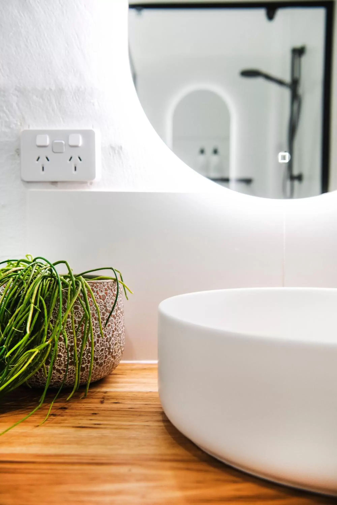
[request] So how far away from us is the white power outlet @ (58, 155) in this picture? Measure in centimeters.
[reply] 75.9 cm
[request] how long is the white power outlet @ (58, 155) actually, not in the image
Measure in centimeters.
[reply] 11.8 cm
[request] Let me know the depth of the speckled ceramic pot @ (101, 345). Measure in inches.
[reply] 24.6 in
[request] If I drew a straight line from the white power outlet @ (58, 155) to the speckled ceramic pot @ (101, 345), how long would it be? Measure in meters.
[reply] 0.311 m
